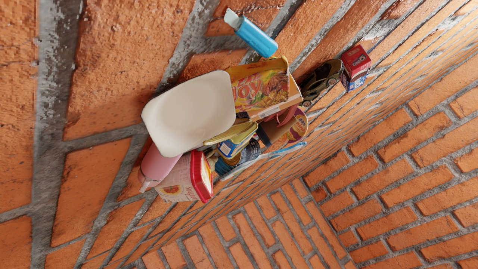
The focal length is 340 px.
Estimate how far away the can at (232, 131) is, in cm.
79.9
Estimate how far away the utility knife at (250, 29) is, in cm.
53.9
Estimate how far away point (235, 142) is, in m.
0.866
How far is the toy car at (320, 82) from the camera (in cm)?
85.8
